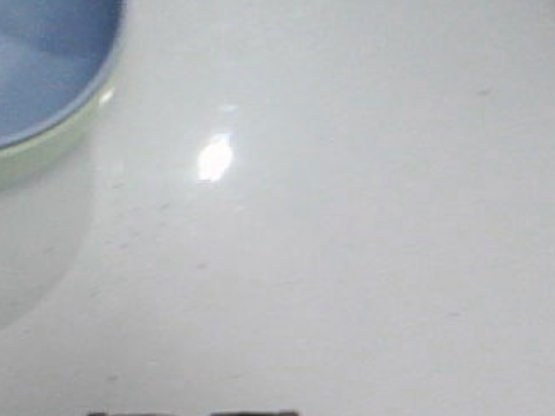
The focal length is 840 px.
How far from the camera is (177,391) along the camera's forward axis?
1.079 ft

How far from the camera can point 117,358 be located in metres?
0.330

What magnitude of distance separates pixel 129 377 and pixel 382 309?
0.112 m

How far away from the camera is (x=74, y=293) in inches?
13.37

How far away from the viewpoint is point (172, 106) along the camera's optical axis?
1.296 feet

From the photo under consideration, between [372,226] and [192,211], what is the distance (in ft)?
0.266

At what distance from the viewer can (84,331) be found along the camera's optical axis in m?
0.332

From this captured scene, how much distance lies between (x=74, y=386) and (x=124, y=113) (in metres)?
0.132

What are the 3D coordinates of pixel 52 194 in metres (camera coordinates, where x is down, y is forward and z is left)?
(-0.006, 0.359, 0.098)

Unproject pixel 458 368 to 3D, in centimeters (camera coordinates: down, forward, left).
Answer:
(6.7, 35.9, -7.4)

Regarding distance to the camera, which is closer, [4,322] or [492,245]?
[4,322]

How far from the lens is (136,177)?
0.372 meters

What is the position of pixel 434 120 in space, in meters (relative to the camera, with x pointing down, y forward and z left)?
(-0.042, 0.422, -0.074)

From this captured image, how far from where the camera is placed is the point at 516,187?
0.411 metres

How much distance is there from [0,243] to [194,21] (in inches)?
6.04

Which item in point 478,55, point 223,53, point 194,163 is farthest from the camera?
point 478,55

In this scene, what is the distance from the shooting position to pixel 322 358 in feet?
1.144

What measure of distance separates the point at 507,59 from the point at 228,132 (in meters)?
0.154

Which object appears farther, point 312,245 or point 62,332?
point 312,245

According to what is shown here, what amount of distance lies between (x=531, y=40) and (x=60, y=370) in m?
0.294

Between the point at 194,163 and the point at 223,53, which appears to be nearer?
the point at 194,163

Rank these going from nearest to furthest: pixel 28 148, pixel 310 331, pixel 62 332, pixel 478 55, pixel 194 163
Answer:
pixel 28 148 → pixel 62 332 → pixel 310 331 → pixel 194 163 → pixel 478 55

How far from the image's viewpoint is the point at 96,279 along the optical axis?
345 millimetres
